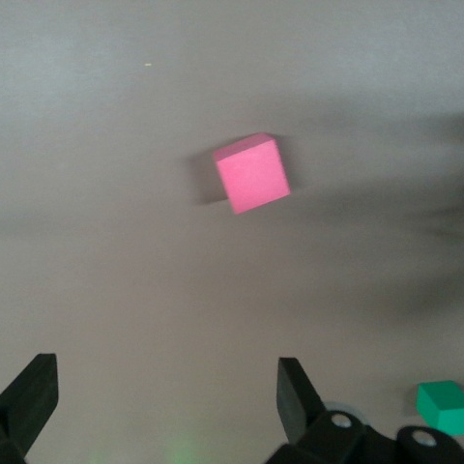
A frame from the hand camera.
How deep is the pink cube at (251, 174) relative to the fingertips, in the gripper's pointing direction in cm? Approximately 22.0 cm.
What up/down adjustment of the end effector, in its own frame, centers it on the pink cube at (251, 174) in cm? Up: 10.5 cm.
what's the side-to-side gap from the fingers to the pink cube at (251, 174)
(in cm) Right: 7.0 cm.
